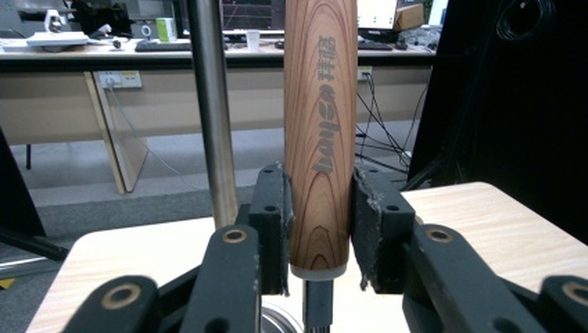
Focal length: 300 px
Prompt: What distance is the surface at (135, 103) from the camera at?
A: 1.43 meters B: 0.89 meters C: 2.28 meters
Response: A

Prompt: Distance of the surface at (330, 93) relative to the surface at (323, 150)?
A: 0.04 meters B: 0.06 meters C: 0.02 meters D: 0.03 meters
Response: C

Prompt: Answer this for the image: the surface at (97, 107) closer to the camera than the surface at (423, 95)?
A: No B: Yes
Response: B

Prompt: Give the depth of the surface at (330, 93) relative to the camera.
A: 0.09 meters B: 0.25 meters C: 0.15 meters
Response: A

